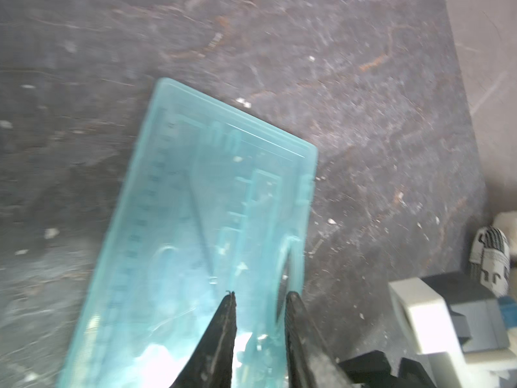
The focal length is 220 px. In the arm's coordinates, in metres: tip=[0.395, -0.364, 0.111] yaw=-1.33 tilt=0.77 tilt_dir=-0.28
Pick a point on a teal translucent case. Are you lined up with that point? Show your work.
Teal translucent case: pixel (206, 235)
Where the gripper would land, going straight down: (212, 272)
Error right in the picture ≈ -0.006 m
Error up in the picture ≈ 0.028 m
Picture right, in the arm's axes = (cos(yaw), sin(yaw)) = (cos(-1.33), sin(-1.33)) = (0.238, -0.971)
Picture up, in the arm's axes = (-sin(yaw), cos(yaw)) = (0.971, 0.238)
Move = error right * picture right + error up * picture up = -0.006 * (0.238, -0.971) + 0.028 * (0.971, 0.238) = (0.026, 0.012) m
New position = tip + move = (0.395, -0.364) + (0.026, 0.012) = (0.421, -0.352) m
Length of the move = sqrt(0.026^2 + 0.012^2) = 0.029 m
Lined up (within 0.02 m)? 0.029 >= 0.02, so no
